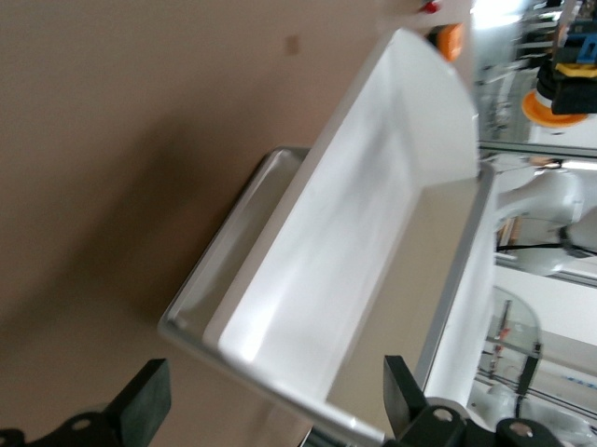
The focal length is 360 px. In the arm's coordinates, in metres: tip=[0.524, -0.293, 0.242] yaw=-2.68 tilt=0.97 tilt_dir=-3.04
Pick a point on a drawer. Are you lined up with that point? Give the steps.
Drawer: pixel (372, 214)
Where the gripper would land if lowered straight down: (213, 329)
Error right in the image ~ 0.224 m
Error up in the image ~ -0.006 m, after correcting for the viewing angle (in raw pixels, the point is above the landing spot)
Image right, in the arm's axes = (cos(yaw), sin(yaw)) = (cos(-2.68), sin(-2.68)) = (-0.895, -0.445)
Image up, in the arm's axes = (-sin(yaw), cos(yaw)) = (0.445, -0.895)
Move = error right * image right + error up * image up = 0.224 * (-0.895, -0.445) + (-0.006) * (0.445, -0.895) = (-0.203, -0.094) m
Goal = tip + move = (0.524, -0.293) + (-0.203, -0.094) = (0.321, -0.387) m
Distance to move = sqrt((-0.203)**2 + (-0.094)**2) = 0.224 m
Lined up (within 0.02 m)? 0.224 >= 0.02, so no
